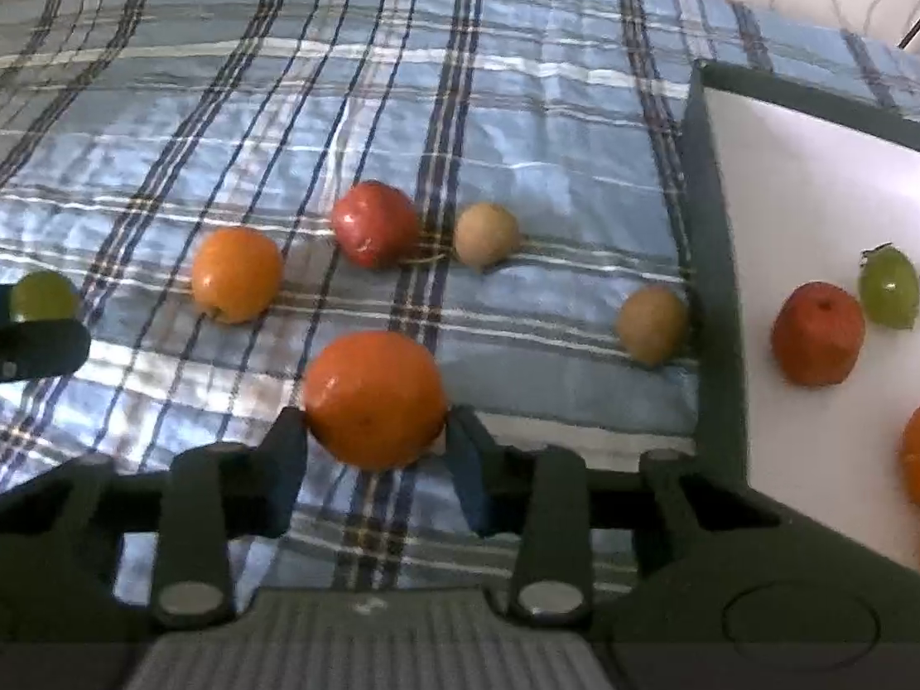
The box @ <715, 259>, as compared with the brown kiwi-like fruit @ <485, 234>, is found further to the right in the image.
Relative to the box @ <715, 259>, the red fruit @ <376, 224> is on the left in the image.
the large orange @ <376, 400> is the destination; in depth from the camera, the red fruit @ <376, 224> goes closer
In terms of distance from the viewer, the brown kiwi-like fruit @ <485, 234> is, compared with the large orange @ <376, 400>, farther.
